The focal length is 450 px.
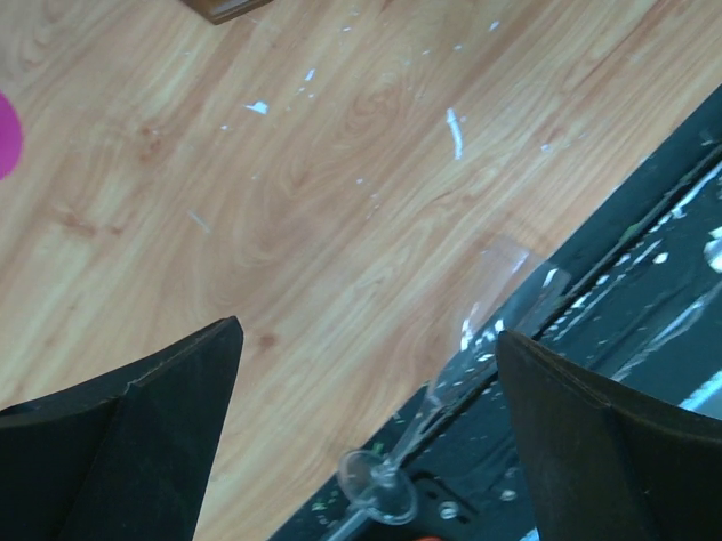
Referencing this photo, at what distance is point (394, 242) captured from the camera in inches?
12.84

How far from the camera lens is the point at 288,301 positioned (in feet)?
1.124

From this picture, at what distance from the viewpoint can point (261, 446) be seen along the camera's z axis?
37.3 centimetres

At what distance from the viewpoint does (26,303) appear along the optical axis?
14.13 inches

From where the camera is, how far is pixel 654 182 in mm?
310

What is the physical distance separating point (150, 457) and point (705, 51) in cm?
37.4

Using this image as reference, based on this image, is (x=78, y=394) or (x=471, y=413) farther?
(x=471, y=413)

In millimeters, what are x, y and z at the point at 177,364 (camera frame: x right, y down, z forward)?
(-42, 22, 102)

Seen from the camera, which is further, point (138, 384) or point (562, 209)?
point (562, 209)

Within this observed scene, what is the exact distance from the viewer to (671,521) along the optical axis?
0.206ft

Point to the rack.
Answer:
(226, 6)

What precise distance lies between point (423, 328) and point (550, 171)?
144 mm

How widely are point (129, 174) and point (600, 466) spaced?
0.346 meters

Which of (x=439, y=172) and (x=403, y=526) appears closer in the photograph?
(x=439, y=172)

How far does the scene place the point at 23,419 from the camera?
0.063m

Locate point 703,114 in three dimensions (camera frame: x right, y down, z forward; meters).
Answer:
(0.233, -0.106, 0.297)

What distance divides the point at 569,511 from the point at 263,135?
0.291 m

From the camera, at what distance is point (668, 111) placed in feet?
0.960
